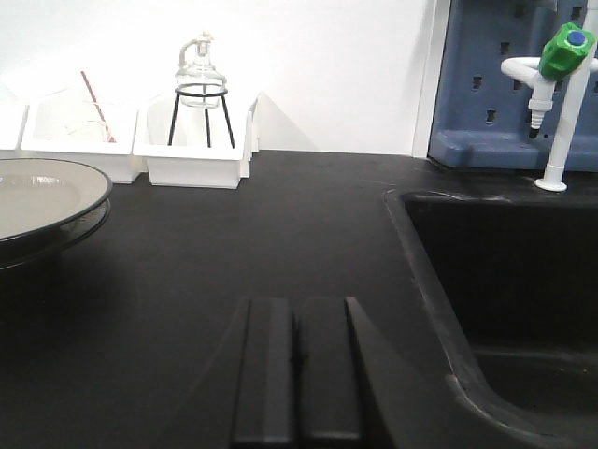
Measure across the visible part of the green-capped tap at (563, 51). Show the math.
True span ≈ 3.8 cm
Edge pixels: (550, 40), (578, 65)
Span in the image = √((578 - 550)² + (65 - 40)²) = 38 px
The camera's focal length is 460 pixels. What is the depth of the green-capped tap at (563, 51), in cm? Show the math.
Depth = focal length × true span / span in the image = 460 × 3.8 / 38 = 46.0 cm
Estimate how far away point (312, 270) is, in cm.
48.2
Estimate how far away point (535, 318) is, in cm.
74.4
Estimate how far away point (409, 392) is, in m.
0.080
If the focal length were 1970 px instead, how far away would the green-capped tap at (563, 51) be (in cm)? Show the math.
Depth = focal length × true span / span in the image = 1970 × 3.8 / 38 = 197.0 cm
